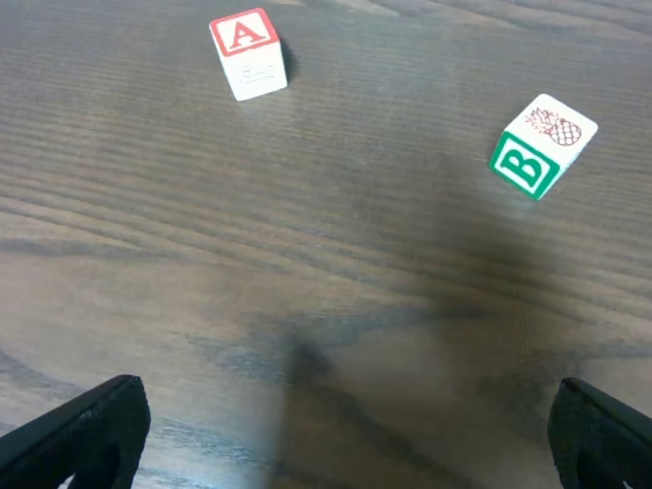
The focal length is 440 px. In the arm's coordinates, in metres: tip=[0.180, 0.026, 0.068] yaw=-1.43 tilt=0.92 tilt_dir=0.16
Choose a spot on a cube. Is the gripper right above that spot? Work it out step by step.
Cube: at (246, 50)
Going straight down, the gripper lands at: (345, 429)
Gap right in the picture ~ -0.051 m
Gap up in the picture ~ 0.173 m
Picture right, in the arm's axes = (cos(yaw), sin(yaw)) = (cos(-1.43), sin(-1.43)) = (0.140, -0.990)
Picture up, in the arm's axes = (-sin(yaw), cos(yaw)) = (0.990, 0.140)
Move = gap right * picture right + gap up * picture up = -0.051 * (0.140, -0.990) + 0.173 * (0.990, 0.140) = (0.164, 0.075) m
Target = tip + move = (0.180, 0.026) + (0.164, 0.075) = (0.344, 0.101) m
Length of the move = sqrt(0.164**2 + 0.075**2) = 0.180 m
Lined up (within 0.02 m)? 0.180 >= 0.02, so no
